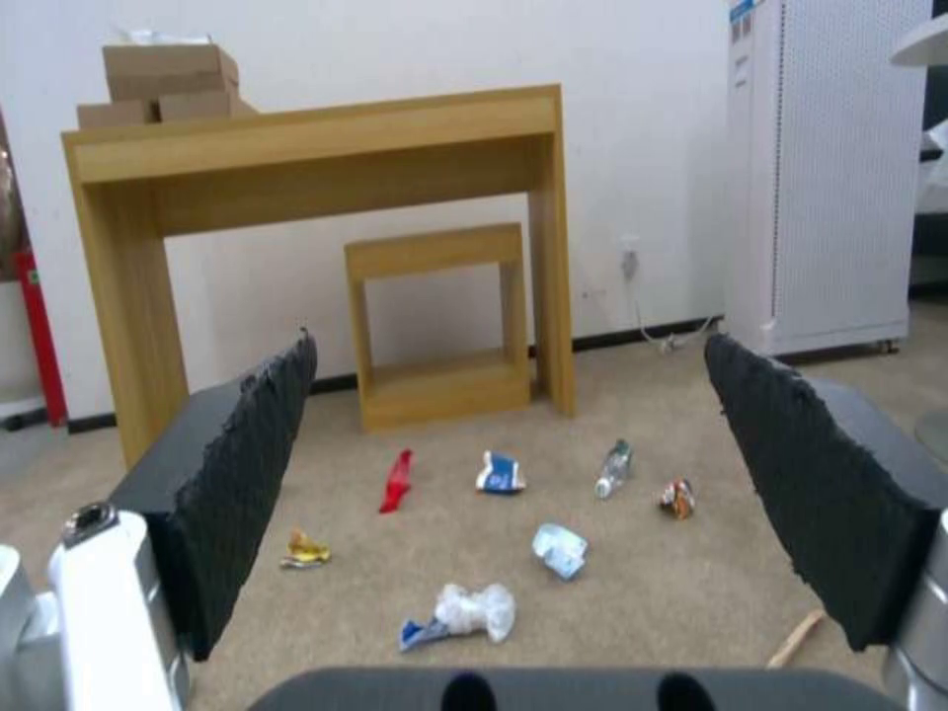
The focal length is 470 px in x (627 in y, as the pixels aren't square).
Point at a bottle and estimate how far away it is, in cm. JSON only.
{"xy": [617, 467], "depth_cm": 113.2}
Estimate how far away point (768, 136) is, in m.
1.55
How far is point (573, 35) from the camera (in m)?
1.95
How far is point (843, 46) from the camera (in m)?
1.50
